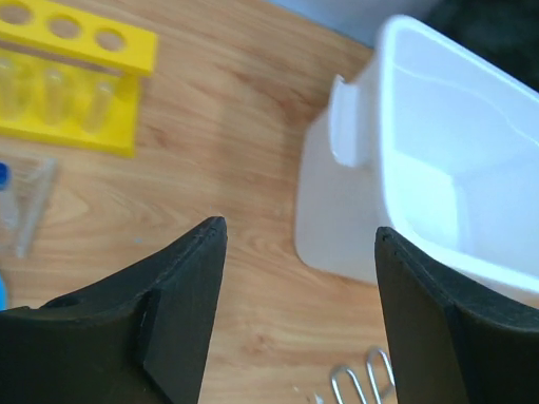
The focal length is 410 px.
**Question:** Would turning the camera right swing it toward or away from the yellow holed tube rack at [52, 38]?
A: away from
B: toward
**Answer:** A

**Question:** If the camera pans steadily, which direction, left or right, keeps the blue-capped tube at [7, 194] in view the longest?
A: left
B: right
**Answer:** A

